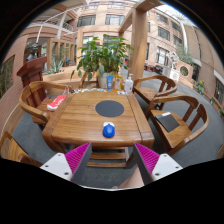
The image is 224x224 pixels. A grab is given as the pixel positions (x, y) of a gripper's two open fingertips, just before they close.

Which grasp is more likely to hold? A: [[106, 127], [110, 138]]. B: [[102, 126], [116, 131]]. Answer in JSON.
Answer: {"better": "B", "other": "finger_hits_object"}

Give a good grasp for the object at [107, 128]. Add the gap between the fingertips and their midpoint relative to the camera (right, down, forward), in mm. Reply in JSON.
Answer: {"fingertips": [[100, 131], [116, 129]], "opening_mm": 86, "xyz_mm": [-20, 102, 465]}

